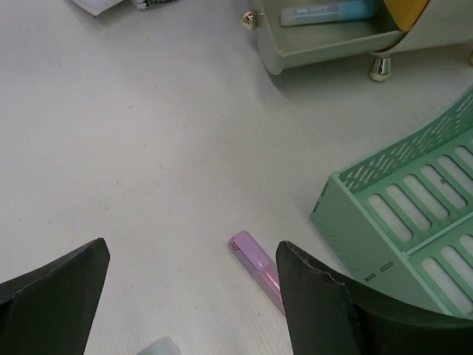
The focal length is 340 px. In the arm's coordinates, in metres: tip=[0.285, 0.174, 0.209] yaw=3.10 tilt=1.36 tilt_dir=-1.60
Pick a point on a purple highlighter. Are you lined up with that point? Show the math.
Purple highlighter: at (252, 256)
Spot straight below the gripper: (209, 320)
Gap right in the picture ≈ 0.042 m
Gap up in the picture ≈ 0.057 m
Picture right, in the arm's axes = (cos(yaw), sin(yaw)) = (cos(3.10), sin(3.10)) = (-0.999, 0.042)
Picture up, in the arm's axes = (-sin(yaw), cos(yaw)) = (-0.042, -0.999)
Move = gap right × picture right + gap up × picture up = 0.042 × (-0.999, 0.042) + 0.057 × (-0.042, -0.999) = (-0.044, -0.055) m
Target = tip + move = (0.285, 0.174) + (-0.044, -0.055) = (0.241, 0.119) m
Length of the move = √((-0.044)² + (-0.055)²) = 0.070 m
Lined up (within 0.02 m)? 0.070 ≥ 0.02, so no
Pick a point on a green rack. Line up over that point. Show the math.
Green rack: at (397, 214)
Spot straight below the gripper: (209, 320)
Gap right in the picture ≈ 0.193 m
Gap up in the picture ≈ 0.102 m
Picture right, in the arm's axes = (cos(yaw), sin(yaw)) = (cos(3.10), sin(3.10)) = (-0.999, 0.042)
Picture up, in the arm's axes = (-sin(yaw), cos(yaw)) = (-0.042, -0.999)
Move = gap right × picture right + gap up × picture up = 0.193 × (-0.999, 0.042) + 0.102 × (-0.042, -0.999) = (-0.197, -0.094) m
Target = tip + move = (0.285, 0.174) + (-0.197, -0.094) = (0.088, 0.080) m
Length of the move = √((-0.197)² + (-0.094)²) = 0.218 m
Lined up already (within 0.02 m)? 0.218 ≥ 0.02, so no
